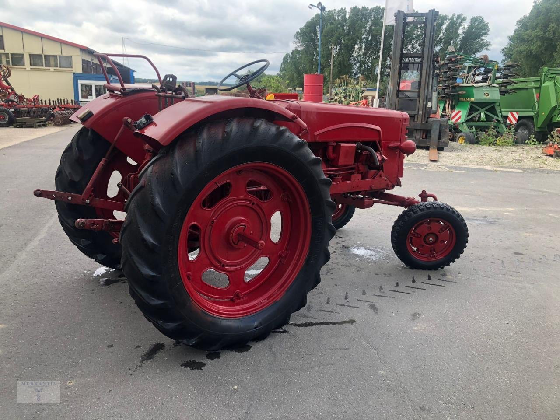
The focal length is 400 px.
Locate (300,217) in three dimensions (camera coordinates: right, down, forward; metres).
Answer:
(0.13, 0.05, 2.56)

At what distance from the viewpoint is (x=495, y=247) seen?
4.27 m

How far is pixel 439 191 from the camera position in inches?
272

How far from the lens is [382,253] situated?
4047mm

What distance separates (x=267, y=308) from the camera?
2.43 metres

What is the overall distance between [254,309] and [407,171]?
7225 millimetres

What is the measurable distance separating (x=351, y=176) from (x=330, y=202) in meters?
0.97

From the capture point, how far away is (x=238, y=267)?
98.0 inches

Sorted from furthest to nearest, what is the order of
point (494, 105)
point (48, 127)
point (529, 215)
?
point (48, 127)
point (494, 105)
point (529, 215)

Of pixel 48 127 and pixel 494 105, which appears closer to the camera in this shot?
pixel 494 105

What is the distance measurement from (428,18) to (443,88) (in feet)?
15.2

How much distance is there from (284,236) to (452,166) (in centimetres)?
818

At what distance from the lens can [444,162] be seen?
33.1ft

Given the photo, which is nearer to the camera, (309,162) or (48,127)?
(309,162)

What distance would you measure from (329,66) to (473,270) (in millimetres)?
43196

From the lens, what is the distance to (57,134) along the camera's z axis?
1520 centimetres

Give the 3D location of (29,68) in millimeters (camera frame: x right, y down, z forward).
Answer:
(-18821, -10617, 30109)

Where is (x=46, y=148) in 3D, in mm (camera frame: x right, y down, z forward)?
(-6319, -1652, 10867)

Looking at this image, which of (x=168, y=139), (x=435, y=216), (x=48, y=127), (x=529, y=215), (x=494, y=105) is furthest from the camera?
(x=48, y=127)

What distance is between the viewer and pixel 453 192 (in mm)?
6898

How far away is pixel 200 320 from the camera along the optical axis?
2.13 metres

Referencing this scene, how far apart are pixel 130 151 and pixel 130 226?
114 cm

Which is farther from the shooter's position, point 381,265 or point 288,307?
point 381,265
